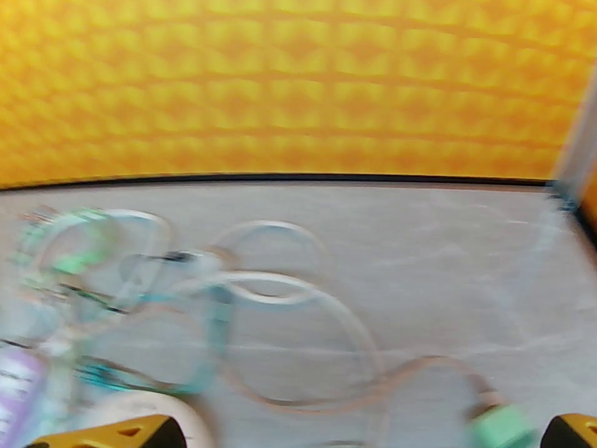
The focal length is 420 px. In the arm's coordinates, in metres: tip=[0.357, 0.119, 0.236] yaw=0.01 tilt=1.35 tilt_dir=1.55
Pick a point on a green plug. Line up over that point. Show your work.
Green plug: at (503, 427)
Going straight down, the gripper lands: below the image
Error right in the image ≈ 0.140 m
Error up in the image ≈ 0.081 m
Image right, in the arm's axes = (cos(yaw), sin(yaw)) = (cos(0.01), sin(0.01)) = (1.000, 0.010)
Image up, in the arm's axes = (-sin(yaw), cos(yaw)) = (-0.010, 1.000)
Move = error right × image right + error up × image up = 0.140 × (1.000, 0.010) + 0.081 × (-0.010, 1.000) = (0.139, 0.082) m
Target = tip + move = (0.357, 0.119) + (0.139, 0.082) = (0.496, 0.201) m
Length of the move = √(0.139² + 0.082²) = 0.161 m
Lined up to begin with (within 0.02 m)? 0.161 ≥ 0.02, so no
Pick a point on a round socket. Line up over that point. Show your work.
Round socket: at (145, 404)
Going straight down, the gripper lands: below the image
Error right in the image ≈ -0.141 m
Error up in the image ≈ 0.080 m
Image right, in the arm's axes = (cos(yaw), sin(yaw)) = (cos(0.01), sin(0.01)) = (1.000, 0.010)
Image up, in the arm's axes = (-sin(yaw), cos(yaw)) = (-0.010, 1.000)
Move = error right × image right + error up × image up = -0.141 × (1.000, 0.010) + 0.080 × (-0.010, 1.000) = (-0.142, 0.079) m
Target = tip + move = (0.357, 0.119) + (-0.142, 0.079) = (0.215, 0.198) m
Length of the move = √((-0.142)² + 0.079²) = 0.162 m
Lined up to begin with (within 0.02 m)? 0.162 ≥ 0.02, so no
